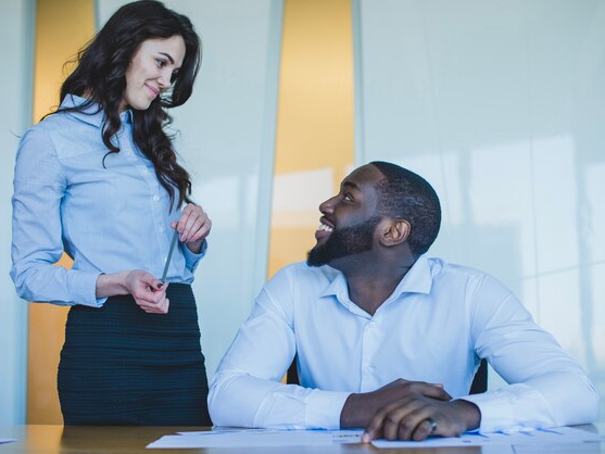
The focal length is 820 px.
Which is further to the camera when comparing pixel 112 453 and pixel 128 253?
pixel 128 253

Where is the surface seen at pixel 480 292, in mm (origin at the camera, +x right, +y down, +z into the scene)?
(450, 166, 2064)

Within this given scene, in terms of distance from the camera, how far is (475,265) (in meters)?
3.94

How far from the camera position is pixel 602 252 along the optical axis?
3.90 meters

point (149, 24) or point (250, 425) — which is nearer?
point (250, 425)

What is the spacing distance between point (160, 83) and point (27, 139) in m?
0.40

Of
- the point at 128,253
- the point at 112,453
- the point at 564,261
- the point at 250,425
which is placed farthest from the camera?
the point at 564,261

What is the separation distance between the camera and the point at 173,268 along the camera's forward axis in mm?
2254

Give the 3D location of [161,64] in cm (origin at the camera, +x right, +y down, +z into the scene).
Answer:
(-40, -45, 230)

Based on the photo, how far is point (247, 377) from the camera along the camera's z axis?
1.83 metres

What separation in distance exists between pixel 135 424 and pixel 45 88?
259cm

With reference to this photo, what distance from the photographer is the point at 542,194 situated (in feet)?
12.9

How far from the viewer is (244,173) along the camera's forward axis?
402 cm

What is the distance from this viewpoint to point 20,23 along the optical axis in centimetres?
416

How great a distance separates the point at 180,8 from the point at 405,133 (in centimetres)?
130

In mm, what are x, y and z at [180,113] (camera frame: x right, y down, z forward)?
(-599, -559, 4037)

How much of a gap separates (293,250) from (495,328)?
2132mm

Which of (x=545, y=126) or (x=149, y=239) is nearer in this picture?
(x=149, y=239)

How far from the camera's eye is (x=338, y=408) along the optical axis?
1.64 metres

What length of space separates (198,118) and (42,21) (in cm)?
100

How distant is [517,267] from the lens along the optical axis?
3906 mm

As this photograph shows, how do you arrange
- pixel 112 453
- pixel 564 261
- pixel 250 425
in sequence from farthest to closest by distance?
pixel 564 261 → pixel 250 425 → pixel 112 453

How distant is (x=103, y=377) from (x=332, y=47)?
99.1 inches
